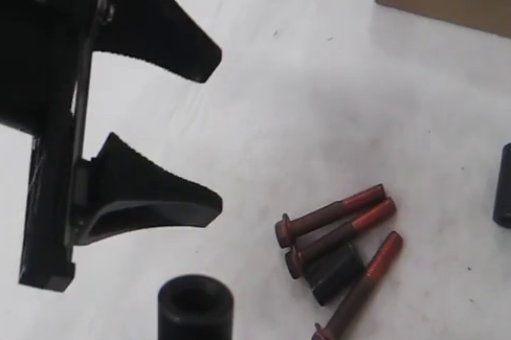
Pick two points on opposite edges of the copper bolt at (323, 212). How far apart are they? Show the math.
True size ≈ 6.9 cm
Opposite edges: (277, 235), (382, 184)
Apparent size = √((382 − 277)² + (235 − 184)²) = 117 px
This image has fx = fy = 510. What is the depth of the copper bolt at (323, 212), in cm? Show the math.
Distance = focal length × true size ÷ apparent size = 510 × 6.9 ÷ 117 = 30.1 cm
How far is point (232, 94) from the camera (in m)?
0.40
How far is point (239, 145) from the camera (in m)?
0.38
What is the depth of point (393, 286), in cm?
29.5
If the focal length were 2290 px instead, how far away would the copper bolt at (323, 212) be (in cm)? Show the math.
Distance = focal length × true size ÷ apparent size = 2290 × 6.9 ÷ 117 = 135.1 cm
